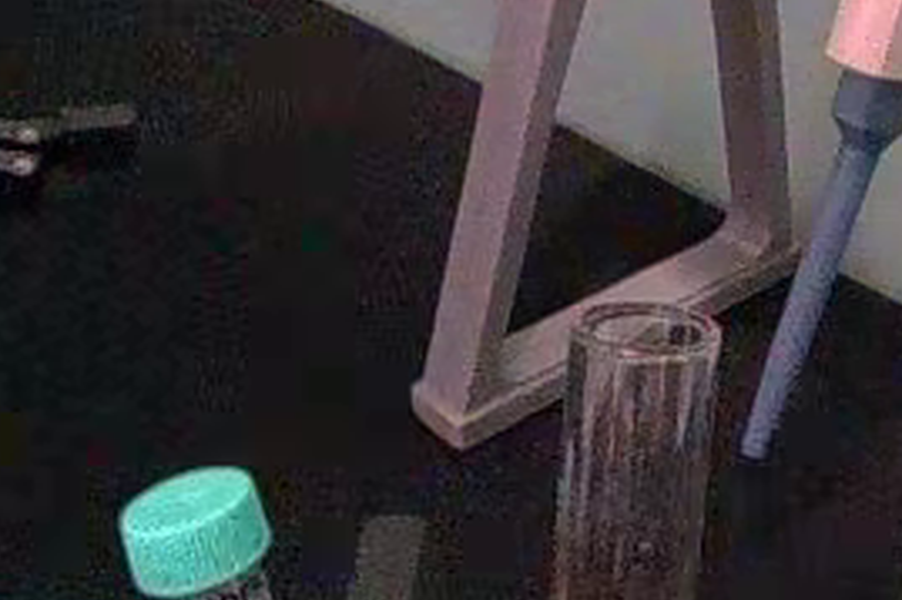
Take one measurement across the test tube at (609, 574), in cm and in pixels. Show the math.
True size: about 1.7 cm
Opposite edges: (555, 570), (695, 581)
Apparent size = sqrt((695 - 555)^2 + (581 - 570)^2) = 140 px
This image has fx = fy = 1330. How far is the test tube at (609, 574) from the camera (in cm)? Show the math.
Depth = focal length * true size / apparent size = 1330 * 1.7 / 140 = 16.1 cm
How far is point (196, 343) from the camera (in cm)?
44.8
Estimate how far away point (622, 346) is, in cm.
15.2
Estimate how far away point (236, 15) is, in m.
0.706
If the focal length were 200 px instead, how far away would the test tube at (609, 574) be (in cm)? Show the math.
Depth = focal length * true size / apparent size = 200 * 1.7 / 140 = 2.4 cm
